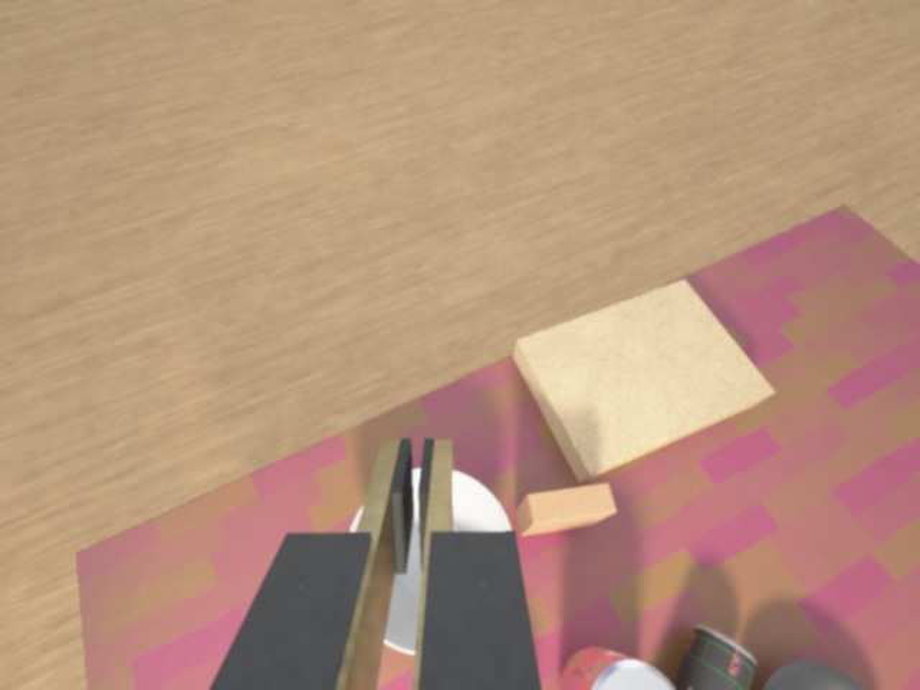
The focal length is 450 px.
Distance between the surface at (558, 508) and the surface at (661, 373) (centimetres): 22.6 cm
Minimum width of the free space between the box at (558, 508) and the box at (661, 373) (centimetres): 2.0 cm
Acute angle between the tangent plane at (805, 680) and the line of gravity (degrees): 47°
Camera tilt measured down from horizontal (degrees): 61°
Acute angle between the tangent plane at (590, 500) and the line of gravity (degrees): 90°
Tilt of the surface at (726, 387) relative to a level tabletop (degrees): 0°
